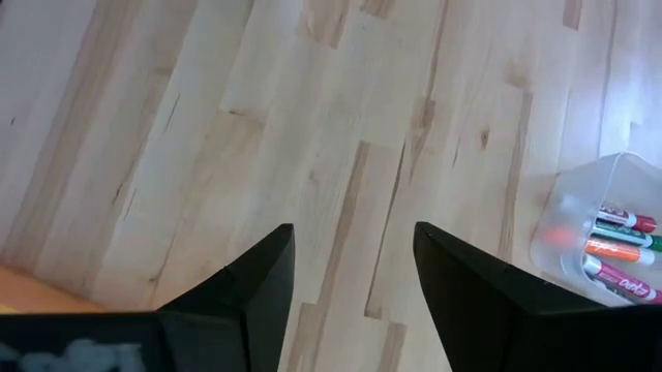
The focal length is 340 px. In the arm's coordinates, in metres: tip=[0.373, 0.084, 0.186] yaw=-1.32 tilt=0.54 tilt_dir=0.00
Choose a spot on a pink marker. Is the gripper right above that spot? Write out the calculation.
Pink marker: pixel (628, 285)
Going straight down, the gripper lands at: (307, 239)
Offset right in the picture ~ 0.330 m
Offset up in the picture ~ -0.045 m
Picture right, in the arm's axes = (cos(yaw), sin(yaw)) = (cos(-1.32), sin(-1.32)) = (0.248, -0.969)
Picture up, in the arm's axes = (-sin(yaw), cos(yaw)) = (0.969, 0.248)
Move = offset right * picture right + offset up * picture up = 0.330 * (0.248, -0.969) + (-0.045) * (0.969, 0.248) = (0.038, -0.331) m
New position = tip + move = (0.373, 0.084) + (0.038, -0.331) = (0.411, -0.247) m
Distance to move = sqrt(0.038**2 + (-0.331)**2) = 0.333 m
Lined up (within 0.02 m)? 0.333 >= 0.02, so no
